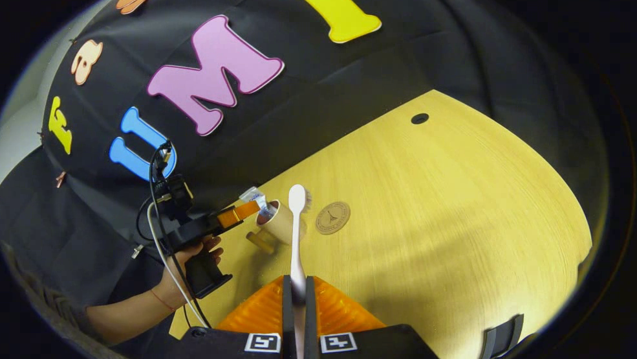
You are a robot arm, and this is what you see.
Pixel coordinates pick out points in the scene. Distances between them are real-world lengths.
<question>What distance separates the spot at [198, 68] from the spot at [328, 335]? Round it.</question>
<answer>68 cm</answer>
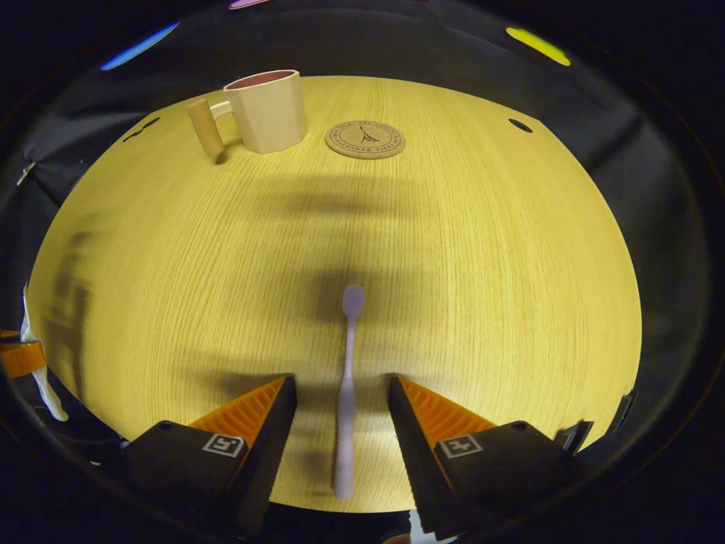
<question>What distance separates the spot at [296, 176] from the spot at [255, 428]? Round it.</question>
<answer>22 cm</answer>
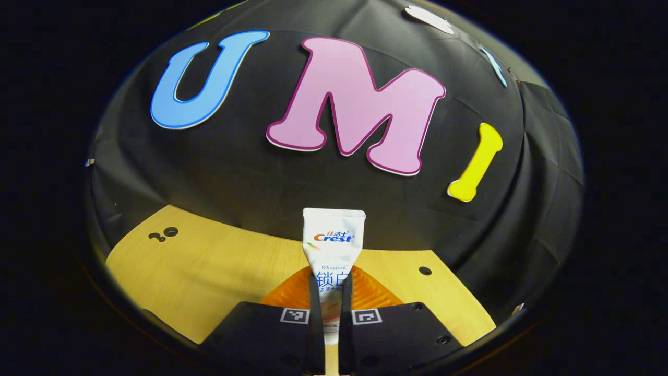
<question>What distance separates the spot at [235, 168] from the spot at [349, 103]? Round it.</question>
<answer>30 cm</answer>
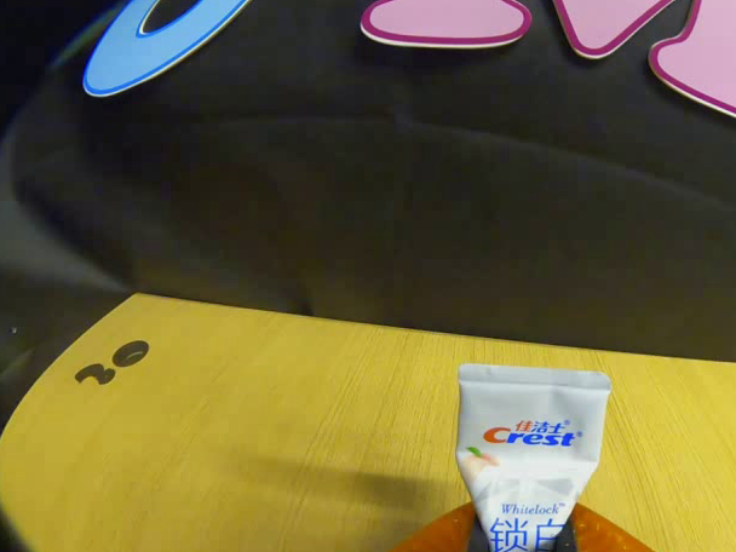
<question>What distance separates the spot at [533, 332] from the spot at [638, 413]? Round it.</question>
<answer>15 cm</answer>
